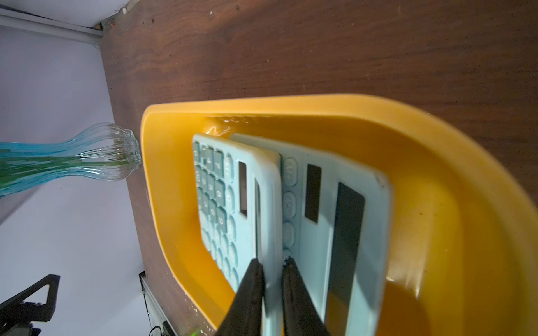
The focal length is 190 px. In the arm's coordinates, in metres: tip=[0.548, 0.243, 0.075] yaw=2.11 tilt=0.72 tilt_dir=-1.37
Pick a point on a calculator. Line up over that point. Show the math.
Calculator: pixel (337, 194)
Where the gripper would land: (294, 249)
Error right in the image ≈ 0.022 m
Error up in the image ≈ 0.038 m
Image right, in the arm's axes = (cos(yaw), sin(yaw)) = (cos(2.11), sin(2.11)) = (-0.513, 0.858)
Image up, in the arm's axes = (-sin(yaw), cos(yaw)) = (-0.858, -0.513)
Move = error right · image right + error up · image up = 0.022 · (-0.513, 0.858) + 0.038 · (-0.858, -0.513) = (-0.044, -0.001) m
New position = tip + move = (0.548, 0.243) + (-0.044, -0.001) = (0.504, 0.242) m
Distance to move = √((-0.044)² + (-0.001)²) = 0.044 m
Lined up to begin with (within 0.02 m)? 0.044 ≥ 0.02, so no
